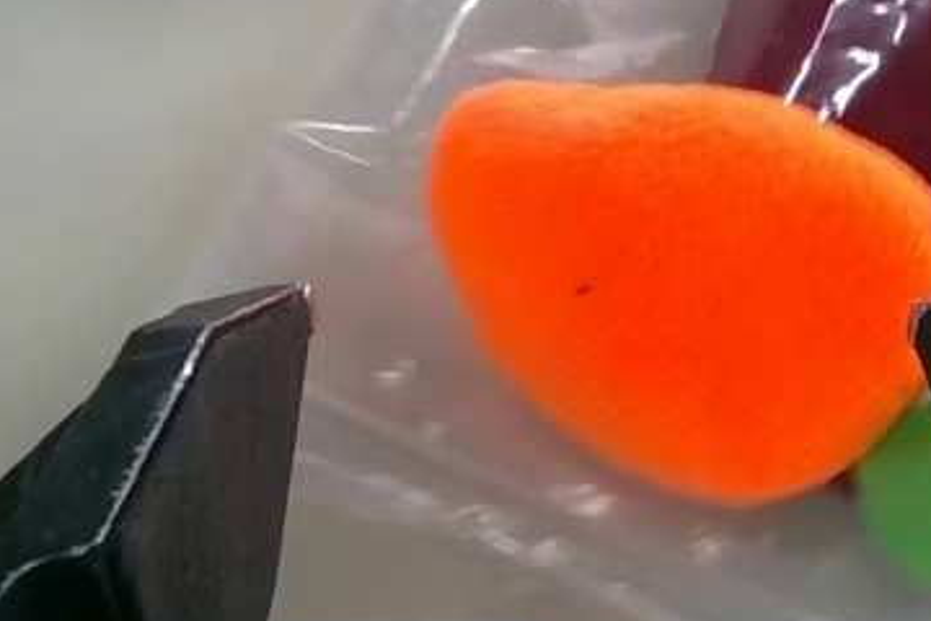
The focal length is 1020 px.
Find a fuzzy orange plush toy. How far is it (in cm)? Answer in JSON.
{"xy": [691, 265], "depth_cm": 13.4}
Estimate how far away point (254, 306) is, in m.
0.09
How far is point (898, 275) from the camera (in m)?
0.13
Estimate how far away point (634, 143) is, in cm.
13.6
